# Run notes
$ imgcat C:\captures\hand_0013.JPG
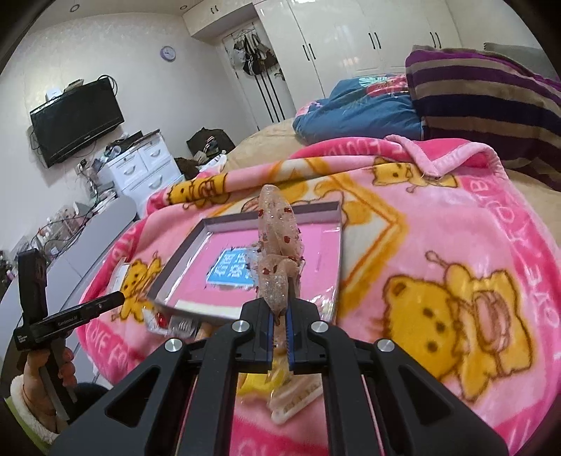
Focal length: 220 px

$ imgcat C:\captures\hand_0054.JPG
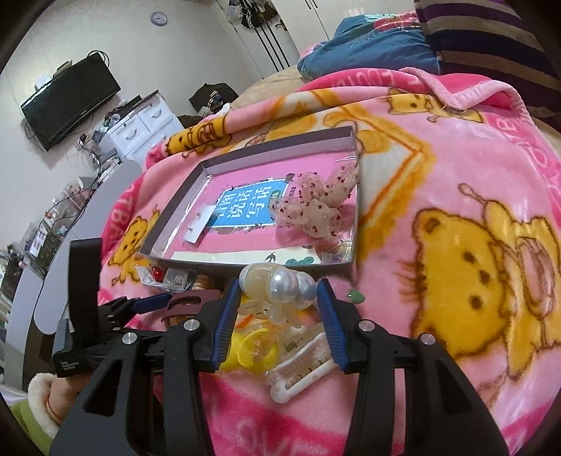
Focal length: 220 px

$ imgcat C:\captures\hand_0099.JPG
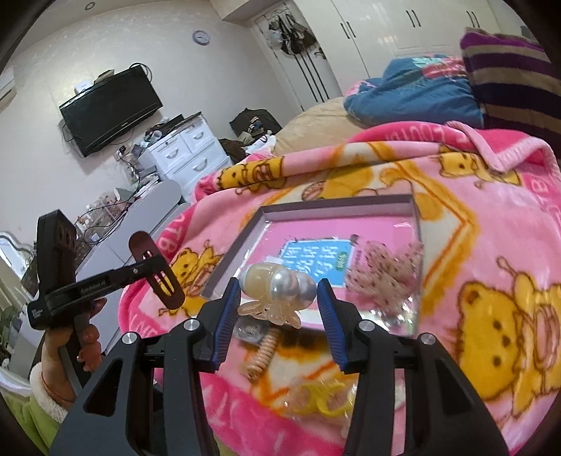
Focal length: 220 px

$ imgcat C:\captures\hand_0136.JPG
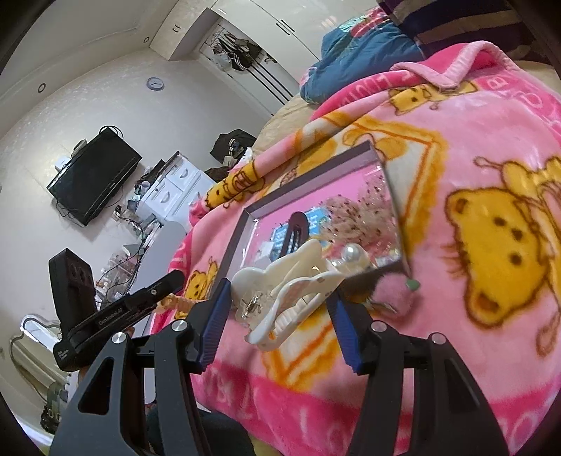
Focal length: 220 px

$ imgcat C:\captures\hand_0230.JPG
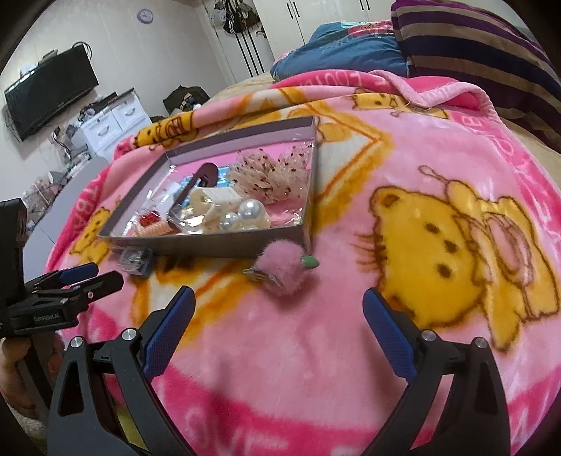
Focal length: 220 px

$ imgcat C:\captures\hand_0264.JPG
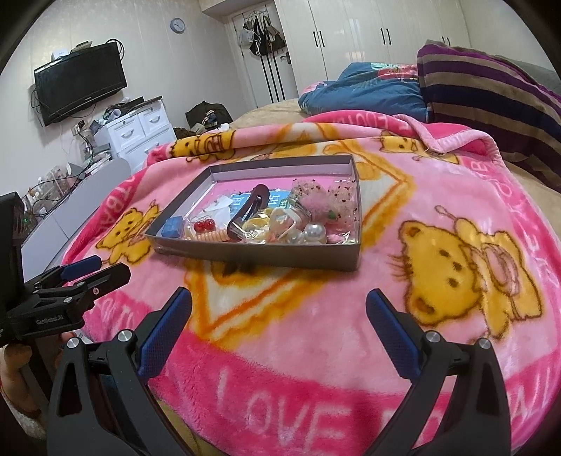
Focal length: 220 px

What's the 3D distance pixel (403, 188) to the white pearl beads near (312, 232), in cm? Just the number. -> 20.2
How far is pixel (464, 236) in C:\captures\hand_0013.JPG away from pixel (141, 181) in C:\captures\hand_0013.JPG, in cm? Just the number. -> 167.5
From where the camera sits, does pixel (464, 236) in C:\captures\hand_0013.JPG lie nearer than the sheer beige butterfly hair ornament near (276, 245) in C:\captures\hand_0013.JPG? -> No.
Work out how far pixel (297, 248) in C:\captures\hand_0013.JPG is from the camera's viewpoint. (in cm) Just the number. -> 12.7
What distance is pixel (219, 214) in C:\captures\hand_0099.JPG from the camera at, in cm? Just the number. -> 56.9
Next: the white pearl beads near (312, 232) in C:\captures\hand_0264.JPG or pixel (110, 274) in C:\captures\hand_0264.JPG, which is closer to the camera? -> pixel (110, 274) in C:\captures\hand_0264.JPG
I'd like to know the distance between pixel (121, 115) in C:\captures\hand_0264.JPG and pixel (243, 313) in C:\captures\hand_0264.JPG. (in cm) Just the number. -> 162.8
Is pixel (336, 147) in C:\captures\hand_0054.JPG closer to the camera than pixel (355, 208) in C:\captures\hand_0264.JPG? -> No.
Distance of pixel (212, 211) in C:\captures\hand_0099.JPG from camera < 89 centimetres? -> Yes.
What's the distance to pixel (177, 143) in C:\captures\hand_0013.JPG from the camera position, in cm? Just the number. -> 195.5
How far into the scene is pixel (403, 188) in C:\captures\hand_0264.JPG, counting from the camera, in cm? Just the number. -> 31.0
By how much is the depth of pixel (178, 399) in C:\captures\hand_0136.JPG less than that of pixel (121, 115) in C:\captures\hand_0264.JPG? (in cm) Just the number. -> 99.8
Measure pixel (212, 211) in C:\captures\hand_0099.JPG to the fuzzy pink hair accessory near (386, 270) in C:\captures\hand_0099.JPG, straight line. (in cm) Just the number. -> 46.3
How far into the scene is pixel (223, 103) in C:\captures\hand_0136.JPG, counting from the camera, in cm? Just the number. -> 259.9
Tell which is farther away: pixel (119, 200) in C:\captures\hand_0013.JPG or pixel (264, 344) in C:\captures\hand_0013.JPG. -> pixel (119, 200) in C:\captures\hand_0013.JPG
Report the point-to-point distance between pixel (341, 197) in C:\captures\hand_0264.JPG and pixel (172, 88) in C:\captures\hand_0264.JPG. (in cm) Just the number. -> 231.0
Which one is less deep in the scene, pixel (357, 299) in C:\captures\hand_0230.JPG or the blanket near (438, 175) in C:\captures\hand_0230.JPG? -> pixel (357, 299) in C:\captures\hand_0230.JPG
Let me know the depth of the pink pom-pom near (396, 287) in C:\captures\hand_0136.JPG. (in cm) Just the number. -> 15.2
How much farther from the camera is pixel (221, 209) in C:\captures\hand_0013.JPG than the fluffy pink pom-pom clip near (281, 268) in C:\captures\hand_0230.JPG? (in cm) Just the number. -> 42.7
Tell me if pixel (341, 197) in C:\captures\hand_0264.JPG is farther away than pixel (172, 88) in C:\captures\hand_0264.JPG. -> No.
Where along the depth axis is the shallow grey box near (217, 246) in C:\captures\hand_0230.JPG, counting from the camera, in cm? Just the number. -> 18.1
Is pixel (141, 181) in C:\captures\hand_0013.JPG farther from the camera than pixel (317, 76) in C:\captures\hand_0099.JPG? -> No.
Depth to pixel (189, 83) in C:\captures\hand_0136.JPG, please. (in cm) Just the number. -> 221.0
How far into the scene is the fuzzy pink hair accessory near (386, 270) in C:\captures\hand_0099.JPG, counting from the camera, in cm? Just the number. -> 23.4
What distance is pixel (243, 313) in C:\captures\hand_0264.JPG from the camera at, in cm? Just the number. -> 20.5
